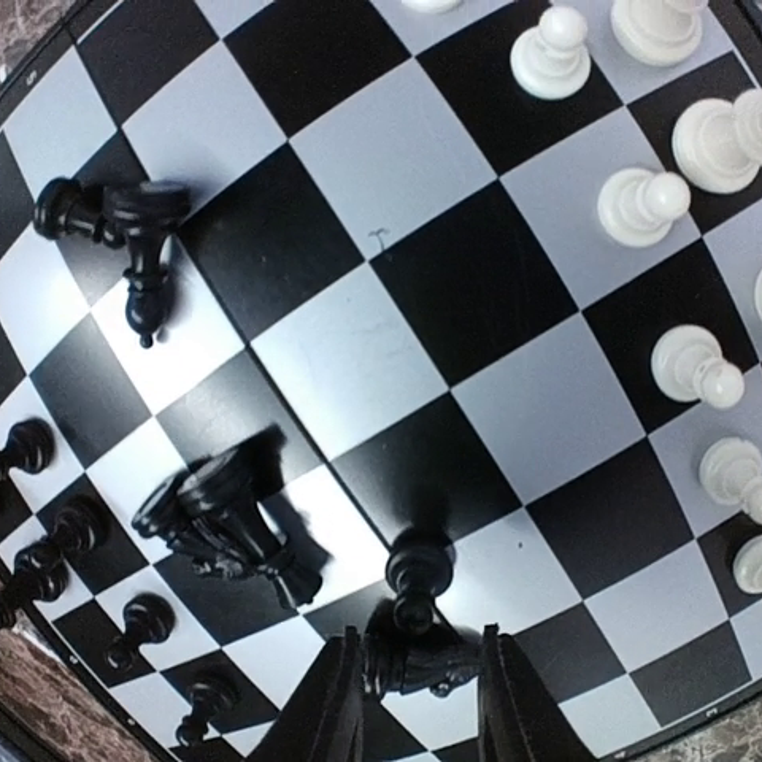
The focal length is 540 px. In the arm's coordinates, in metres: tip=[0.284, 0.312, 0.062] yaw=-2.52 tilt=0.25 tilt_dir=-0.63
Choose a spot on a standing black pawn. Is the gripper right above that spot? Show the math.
Standing black pawn: pixel (418, 569)
Where the gripper would land: (428, 596)
Gap right in the picture: about -0.002 m
Gap up in the picture: about 0.005 m
Picture right, in the arm's axes = (cos(yaw), sin(yaw)) = (cos(-2.52), sin(-2.52)) = (-0.813, -0.582)
Picture up, in the arm's axes = (-sin(yaw), cos(yaw)) = (0.582, -0.813)
Move = gap right * picture right + gap up * picture up = -0.002 * (-0.813, -0.582) + 0.005 * (0.582, -0.813) = (0.005, -0.003) m
Target = tip + move = (0.284, 0.312) + (0.005, -0.003) = (0.289, 0.309) m
Distance to move = sqrt(0.005^2 + (-0.003)^2) = 0.006 m
Lined up (within 0.02 m)? 0.006 < 0.02, so yes
